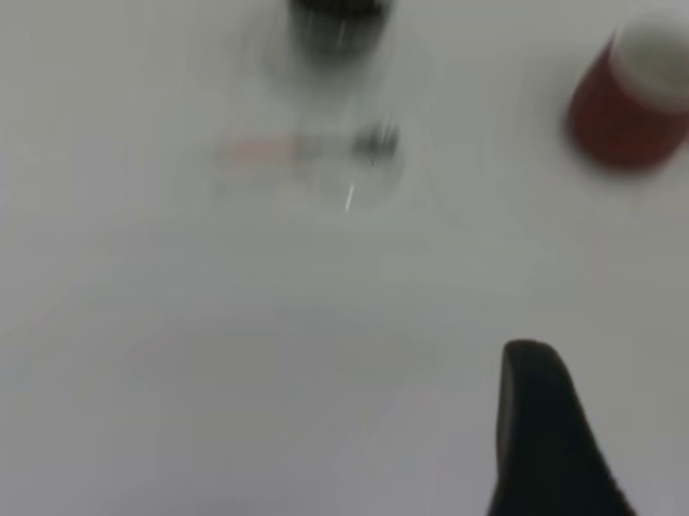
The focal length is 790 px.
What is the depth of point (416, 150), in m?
0.618
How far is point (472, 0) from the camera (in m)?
0.715
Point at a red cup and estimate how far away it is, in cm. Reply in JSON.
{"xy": [639, 99], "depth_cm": 56.2}
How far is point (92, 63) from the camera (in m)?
0.615
